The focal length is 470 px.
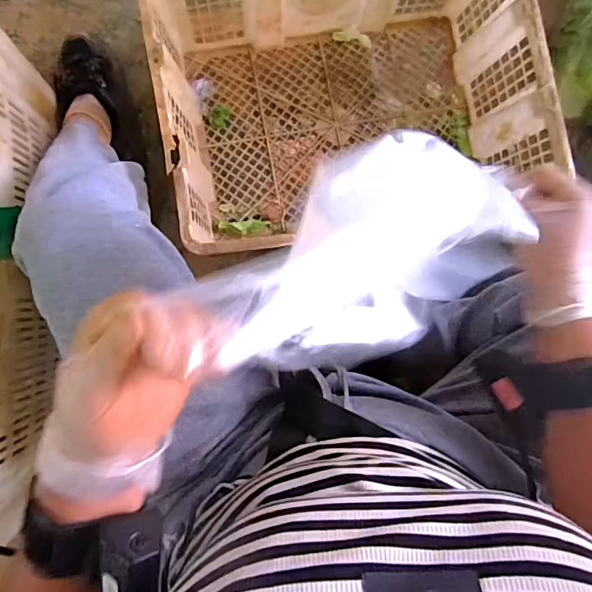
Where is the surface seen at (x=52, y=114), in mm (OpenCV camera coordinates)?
(-347, -259, 640)

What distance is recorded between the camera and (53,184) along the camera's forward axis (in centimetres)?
40.5

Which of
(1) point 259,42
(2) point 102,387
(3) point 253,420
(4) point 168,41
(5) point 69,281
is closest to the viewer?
(2) point 102,387

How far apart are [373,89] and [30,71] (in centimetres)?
48.4

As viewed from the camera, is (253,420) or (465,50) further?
(465,50)

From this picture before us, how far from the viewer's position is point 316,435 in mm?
417

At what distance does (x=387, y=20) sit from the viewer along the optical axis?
672 mm

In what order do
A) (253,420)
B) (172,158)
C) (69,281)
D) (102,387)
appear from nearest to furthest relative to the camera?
(102,387), (69,281), (253,420), (172,158)

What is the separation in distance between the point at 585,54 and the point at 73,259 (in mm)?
783

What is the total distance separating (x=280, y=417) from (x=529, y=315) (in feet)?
0.774

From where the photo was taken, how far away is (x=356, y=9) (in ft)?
2.126

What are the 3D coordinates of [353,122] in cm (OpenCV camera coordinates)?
(8.6, -26.3, 69.1)

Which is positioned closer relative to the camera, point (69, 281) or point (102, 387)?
point (102, 387)

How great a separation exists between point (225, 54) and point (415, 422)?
1.879 ft

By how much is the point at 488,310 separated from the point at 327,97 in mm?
393

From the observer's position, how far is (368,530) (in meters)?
0.246

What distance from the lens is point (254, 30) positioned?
0.637 metres

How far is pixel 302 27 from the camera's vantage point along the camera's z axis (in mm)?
676

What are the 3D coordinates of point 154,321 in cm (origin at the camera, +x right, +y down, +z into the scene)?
(-6.7, 1.1, 22.0)

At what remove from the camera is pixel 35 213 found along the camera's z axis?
38.5 centimetres

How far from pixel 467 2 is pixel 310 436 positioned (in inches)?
25.24

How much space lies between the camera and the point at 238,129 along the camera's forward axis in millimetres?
673
